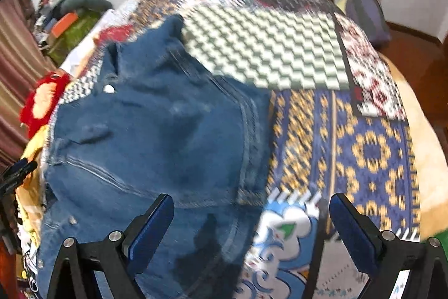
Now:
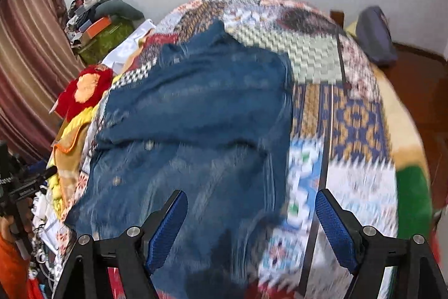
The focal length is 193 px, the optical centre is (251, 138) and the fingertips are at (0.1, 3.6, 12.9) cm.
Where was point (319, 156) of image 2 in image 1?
[312, 228]
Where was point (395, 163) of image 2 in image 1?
[422, 232]
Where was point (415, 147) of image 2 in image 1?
out of view
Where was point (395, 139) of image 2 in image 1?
[424, 192]
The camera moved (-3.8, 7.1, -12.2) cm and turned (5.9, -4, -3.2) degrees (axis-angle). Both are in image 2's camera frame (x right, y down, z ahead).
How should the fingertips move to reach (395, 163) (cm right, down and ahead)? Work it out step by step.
Match in image 1: (422, 232)
Lens distortion: too large to triangulate
Depth by eye: about 21.2 cm
Right of the camera: about 20.1 cm
Down from the camera: about 3.4 cm
From the fingertips = (right, down, depth) - fingertips = (20.1, 3.4, 21.2) - (0.1, 3.6, 12.9) = (20.0, -0.2, 8.3) cm
Between the fingers? no
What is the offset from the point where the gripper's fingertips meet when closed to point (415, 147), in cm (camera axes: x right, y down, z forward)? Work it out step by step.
Match in image 1: out of view, so can't triangulate
Depth by eye: about 21.0 cm
Right of the camera: about 24.6 cm
Down from the camera: about 1.3 cm
From the fingertips = (right, down, depth) - fingertips = (24.6, 1.3, 21.0) - (0.1, 3.6, 12.9) = (24.5, -2.3, 8.1) cm
Between the fingers? no
